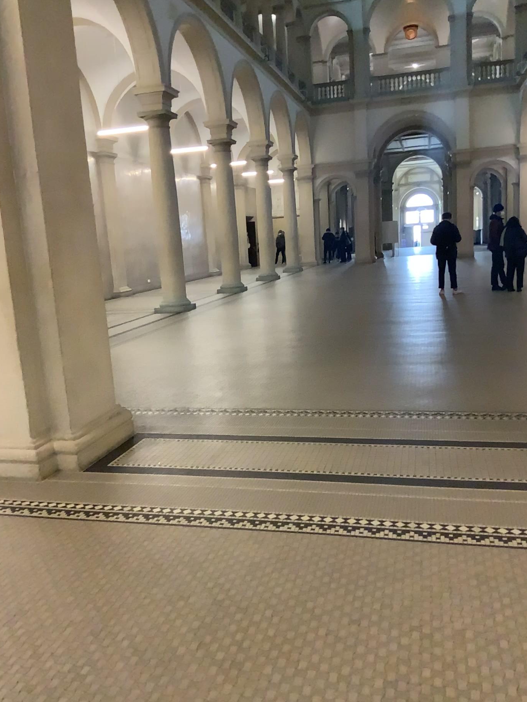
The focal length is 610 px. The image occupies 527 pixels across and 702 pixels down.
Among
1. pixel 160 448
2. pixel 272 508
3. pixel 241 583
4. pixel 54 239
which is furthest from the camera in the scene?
pixel 160 448

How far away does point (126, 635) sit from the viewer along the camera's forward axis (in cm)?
242

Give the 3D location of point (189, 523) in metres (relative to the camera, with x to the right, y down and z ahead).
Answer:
(-0.40, 0.94, 3.36)

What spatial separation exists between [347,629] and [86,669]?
0.98 m

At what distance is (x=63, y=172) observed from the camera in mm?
4172

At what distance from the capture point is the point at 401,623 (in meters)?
2.38

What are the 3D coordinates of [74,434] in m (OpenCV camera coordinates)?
(-1.35, 0.60, 4.38)

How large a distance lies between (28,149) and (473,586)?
3.63 meters

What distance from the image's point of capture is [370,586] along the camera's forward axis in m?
2.65

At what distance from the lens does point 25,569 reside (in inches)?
117

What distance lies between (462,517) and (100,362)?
2.91 meters

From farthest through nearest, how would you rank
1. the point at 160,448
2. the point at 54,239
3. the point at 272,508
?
the point at 160,448, the point at 54,239, the point at 272,508

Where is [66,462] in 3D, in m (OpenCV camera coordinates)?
(-1.38, 0.78, 4.27)

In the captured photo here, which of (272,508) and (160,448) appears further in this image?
(160,448)

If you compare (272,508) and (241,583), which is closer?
(241,583)

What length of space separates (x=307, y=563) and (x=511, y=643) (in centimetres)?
94

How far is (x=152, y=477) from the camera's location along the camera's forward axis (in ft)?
13.4

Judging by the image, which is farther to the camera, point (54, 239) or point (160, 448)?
point (160, 448)

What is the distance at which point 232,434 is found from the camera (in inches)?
188

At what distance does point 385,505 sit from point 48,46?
3605 millimetres

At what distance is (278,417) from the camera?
4994 millimetres

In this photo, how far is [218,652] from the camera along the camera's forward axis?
90.4 inches

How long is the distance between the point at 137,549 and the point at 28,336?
1.78 metres
